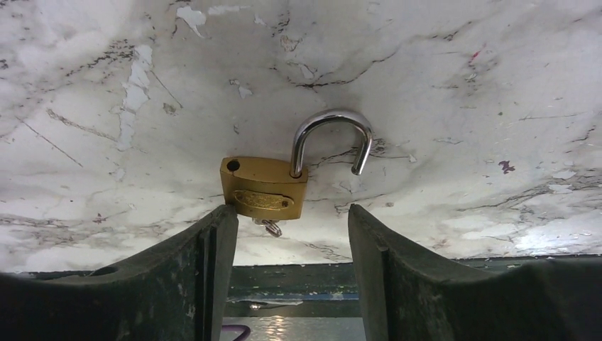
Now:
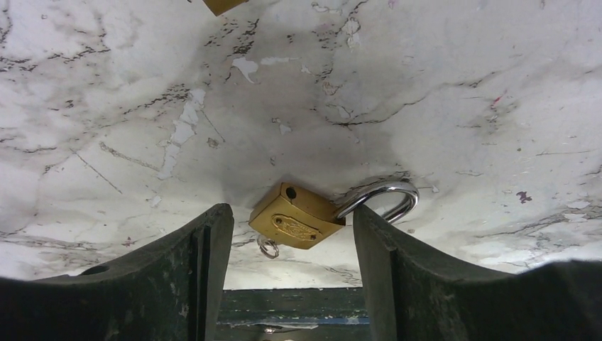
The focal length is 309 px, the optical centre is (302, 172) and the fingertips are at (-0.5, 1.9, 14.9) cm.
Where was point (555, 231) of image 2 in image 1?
[539, 203]
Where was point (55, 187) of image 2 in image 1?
[9, 160]
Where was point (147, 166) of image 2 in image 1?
[103, 136]
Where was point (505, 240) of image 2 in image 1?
[487, 213]
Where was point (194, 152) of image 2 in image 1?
[151, 119]
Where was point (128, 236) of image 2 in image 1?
[98, 212]
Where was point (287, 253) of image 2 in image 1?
[263, 229]
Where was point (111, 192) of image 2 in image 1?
[70, 166]
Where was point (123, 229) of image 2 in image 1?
[91, 205]
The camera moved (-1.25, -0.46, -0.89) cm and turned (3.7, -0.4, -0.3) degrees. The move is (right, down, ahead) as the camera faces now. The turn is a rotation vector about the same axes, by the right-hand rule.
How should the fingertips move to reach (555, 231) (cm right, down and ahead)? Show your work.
Match in image 1: (539, 203)
Lens distortion: small
Corrected for the turn = (539, 203) rotated by (-3.7, 0.4, 0.3) degrees = (544, 225)
Disparity in x = 544 - 555 = -11 px
Pixels from centre = 544 - 302 = 242 px
Depth = (focal length × move right - pixels from centre × move ahead) / disparity = (309 × (-1.25) - 242 × (-0.89)) / (-11) = (-386.25 - (-215.38)) / (-11) = -170.87 / (-11) = 15.5 cm
Right of the camera ≈ 12.9 cm
Down from the camera ≈ 3.0 cm
Offset = (right, down, depth) - fingertips = (12.9, 3.0, 15.5) - (-0.5, 1.9, 14.9) = (13.4, 1.1, 0.6) cm
Is that point where the fingertips would close? no
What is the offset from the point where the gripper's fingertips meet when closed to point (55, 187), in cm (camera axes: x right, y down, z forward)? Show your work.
Match in image 1: (9, 160)
Lens distortion: small
Corrected for the turn = (9, 160) rotated by (-3.7, 0.4, 0.3) degrees = (13, 178)
Disparity in x = 13 - 55 = -42 px
Pixels from centre = 13 - 302 = -289 px
Depth = (focal length × move right - pixels from centre × move ahead) / disparity = (309 × (-1.25) - (-289) × (-0.89)) / (-42) = (-386.25 - 257.21) / (-42) = -643.46 / (-42) = 15.3 cm
Right of the camera ≈ -12.4 cm
Down from the camera ≈ 0.7 cm
Offset = (right, down, depth) - fingertips = (-12.4, 0.7, 15.3) - (-0.5, 1.9, 14.9) = (-11.9, -1.2, 0.4) cm
Is that point where the fingertips would close? no
